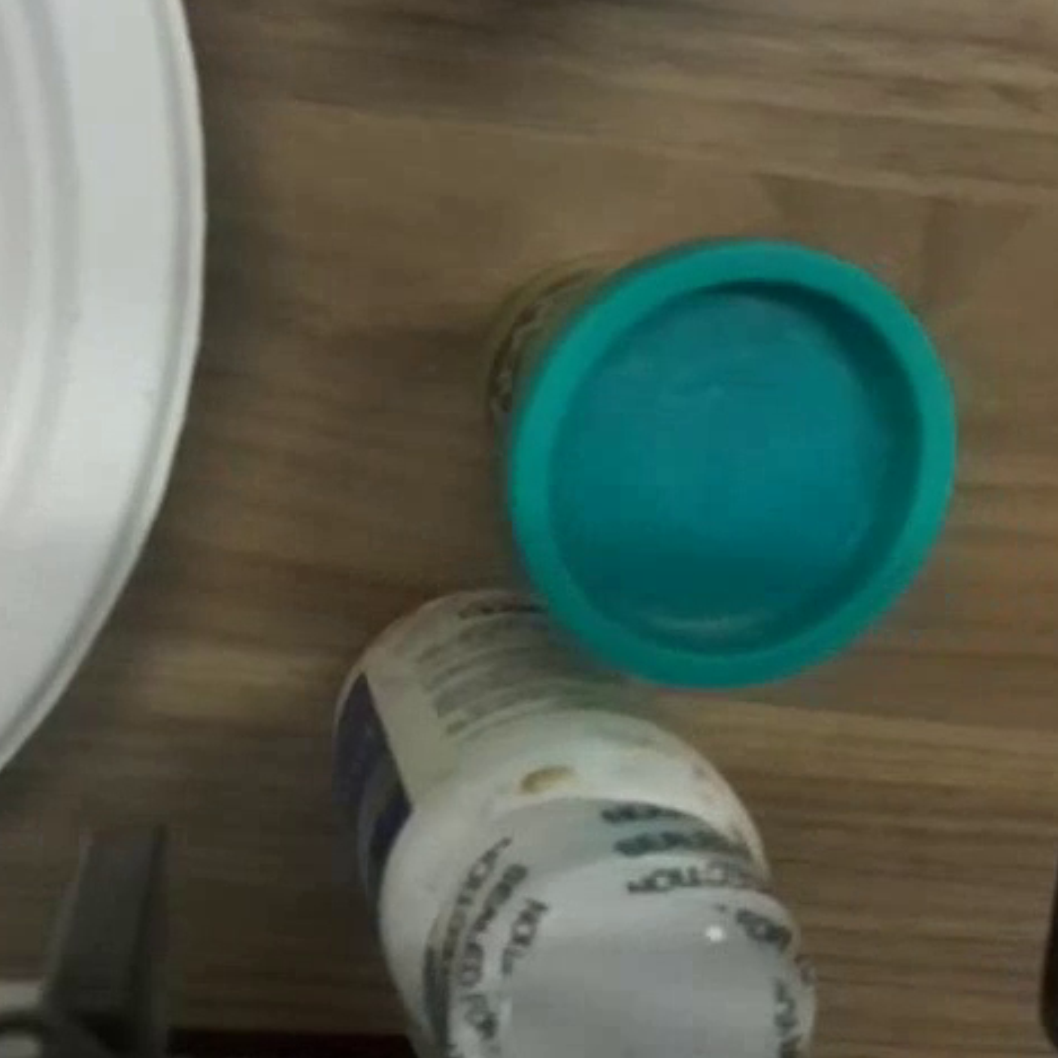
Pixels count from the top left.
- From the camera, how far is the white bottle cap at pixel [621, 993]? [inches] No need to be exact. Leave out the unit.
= 7
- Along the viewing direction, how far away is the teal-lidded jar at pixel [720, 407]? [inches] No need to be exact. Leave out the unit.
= 7
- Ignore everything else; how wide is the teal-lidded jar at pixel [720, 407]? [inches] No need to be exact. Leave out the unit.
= 2
